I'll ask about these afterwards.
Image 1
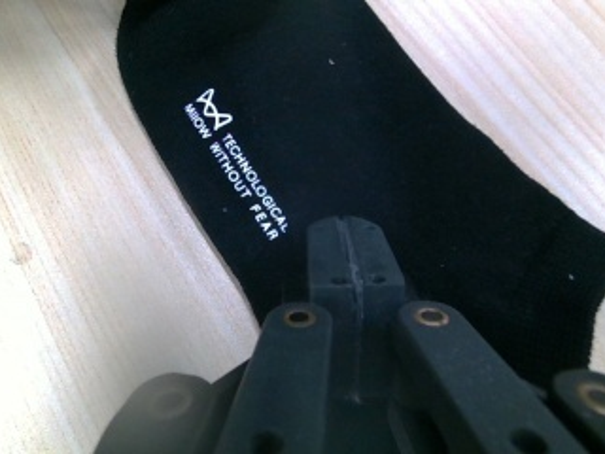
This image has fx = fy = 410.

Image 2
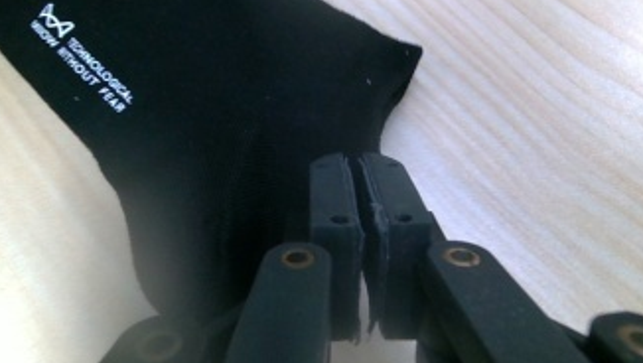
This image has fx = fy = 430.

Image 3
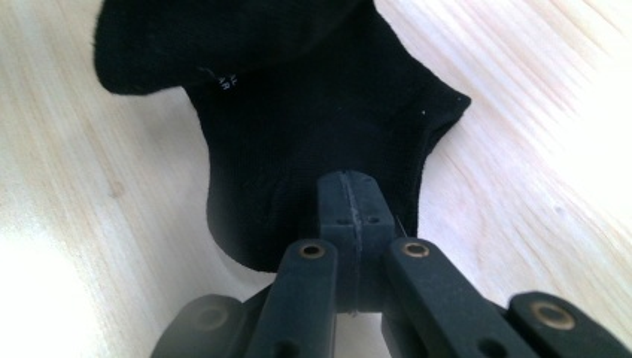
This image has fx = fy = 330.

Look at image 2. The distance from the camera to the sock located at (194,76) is 12.1cm.
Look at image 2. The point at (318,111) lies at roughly 11.4cm from the camera.
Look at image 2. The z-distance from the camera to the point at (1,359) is 11.9cm.
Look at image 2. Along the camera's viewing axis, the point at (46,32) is 13.1cm out.
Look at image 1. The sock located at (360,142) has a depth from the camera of 10.8cm.
